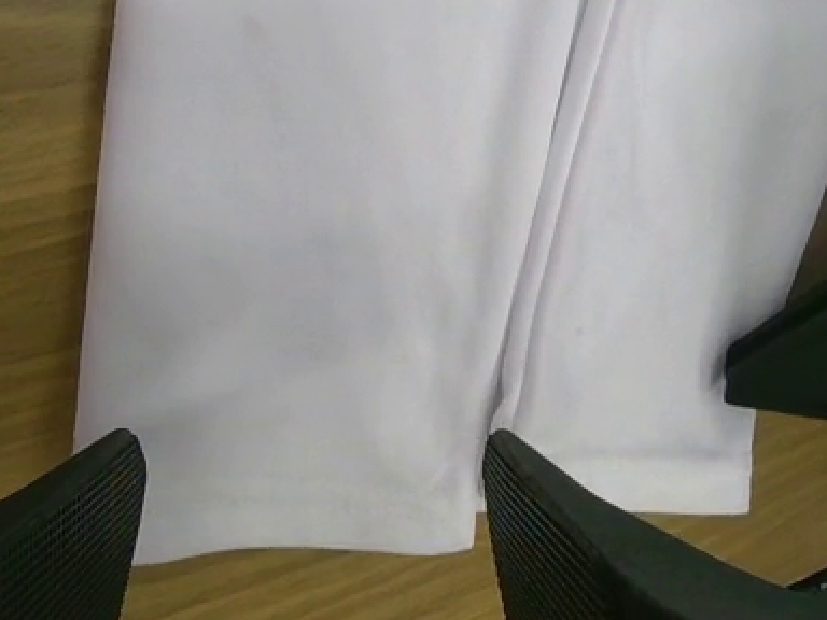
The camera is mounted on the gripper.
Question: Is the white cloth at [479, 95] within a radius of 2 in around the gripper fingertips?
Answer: no

